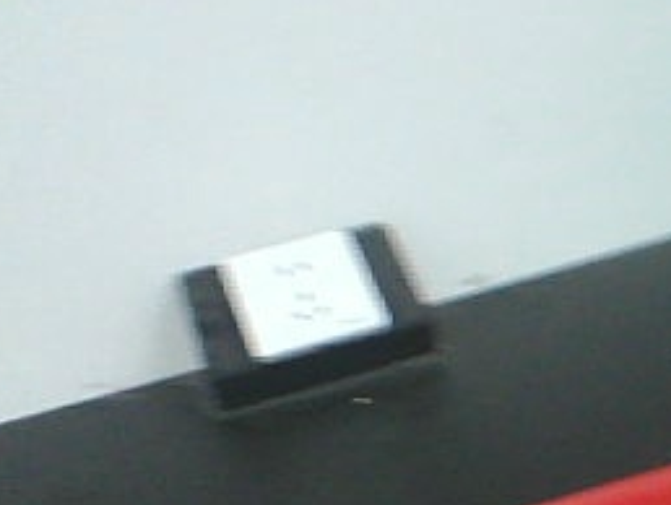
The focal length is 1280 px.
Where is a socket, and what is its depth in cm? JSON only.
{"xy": [310, 311], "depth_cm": 82.9}
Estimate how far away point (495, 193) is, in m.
0.912
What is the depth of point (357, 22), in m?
0.837
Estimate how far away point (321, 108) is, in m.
0.852
